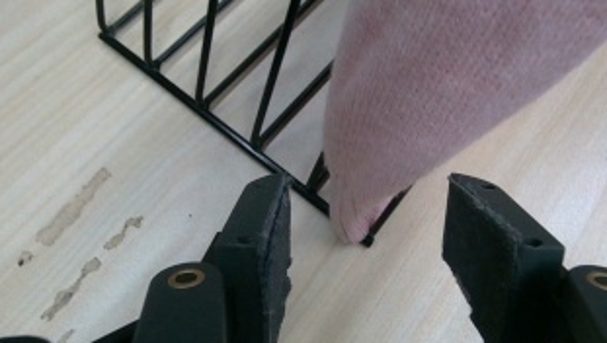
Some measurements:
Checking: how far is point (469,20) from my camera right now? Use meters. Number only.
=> 0.076
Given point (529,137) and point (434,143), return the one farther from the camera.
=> point (529,137)
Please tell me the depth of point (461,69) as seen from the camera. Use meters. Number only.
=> 0.084
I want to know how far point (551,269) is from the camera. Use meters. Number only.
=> 0.070
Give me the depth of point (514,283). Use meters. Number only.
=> 0.072
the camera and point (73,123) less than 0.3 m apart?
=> Yep.
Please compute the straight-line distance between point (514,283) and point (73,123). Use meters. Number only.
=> 0.193
